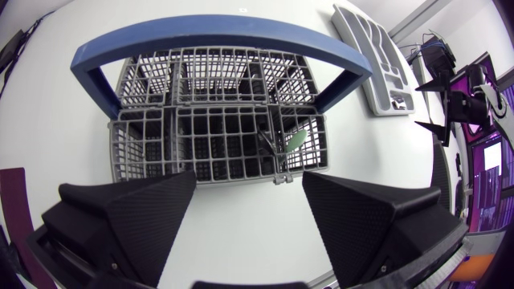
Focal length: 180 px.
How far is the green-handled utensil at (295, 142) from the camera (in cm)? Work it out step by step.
True size ≈ 2.7 cm
Edges: (287, 152), (306, 130)
Size in pixels = √((306 − 287)² + (152 − 130)²) = 29 px
Depth = focal length × true size ÷ size in pixels = 180 × 2.7 ÷ 29 = 16.8 cm
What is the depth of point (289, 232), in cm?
26.7
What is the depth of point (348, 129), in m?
0.35
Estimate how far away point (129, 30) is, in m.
0.07
